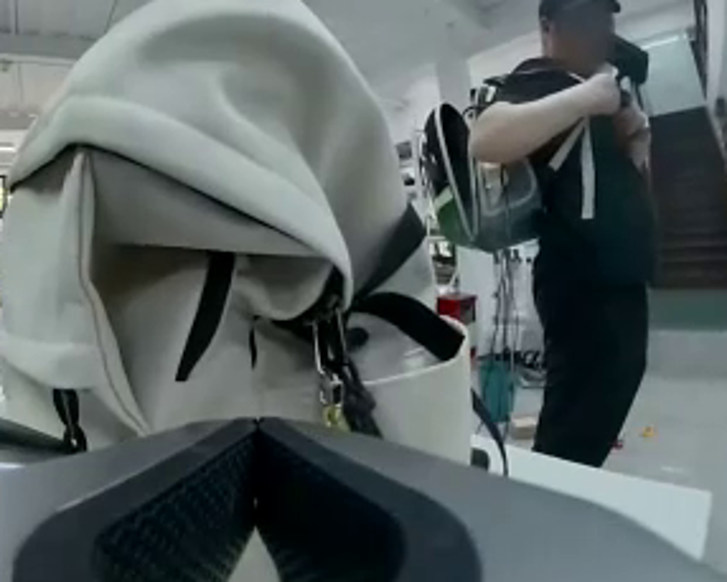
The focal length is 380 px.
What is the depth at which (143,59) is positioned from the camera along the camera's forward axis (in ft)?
0.398

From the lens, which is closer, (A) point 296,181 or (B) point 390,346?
(A) point 296,181

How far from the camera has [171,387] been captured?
16.4cm

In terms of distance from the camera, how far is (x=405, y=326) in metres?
0.242

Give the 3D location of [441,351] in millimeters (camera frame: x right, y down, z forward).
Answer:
(47, 37, 240)

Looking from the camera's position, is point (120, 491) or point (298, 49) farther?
point (298, 49)

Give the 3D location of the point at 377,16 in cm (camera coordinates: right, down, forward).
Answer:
(21.9, -221.0, 269.3)

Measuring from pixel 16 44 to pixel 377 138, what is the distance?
11.453ft

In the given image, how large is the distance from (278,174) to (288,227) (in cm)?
2.4

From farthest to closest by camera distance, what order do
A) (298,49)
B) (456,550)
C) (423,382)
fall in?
(423,382), (298,49), (456,550)

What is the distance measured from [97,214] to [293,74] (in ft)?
0.362

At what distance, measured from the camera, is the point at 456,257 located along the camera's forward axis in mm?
3446

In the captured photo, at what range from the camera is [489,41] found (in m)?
2.926

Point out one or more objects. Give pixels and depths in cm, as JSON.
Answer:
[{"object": "zip pulls", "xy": [331, 390], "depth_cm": 19.7}]

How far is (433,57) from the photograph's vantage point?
3.241 meters

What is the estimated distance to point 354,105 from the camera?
0.190 metres

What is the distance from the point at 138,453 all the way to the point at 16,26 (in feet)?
11.673

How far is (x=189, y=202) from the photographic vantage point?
5.47 inches
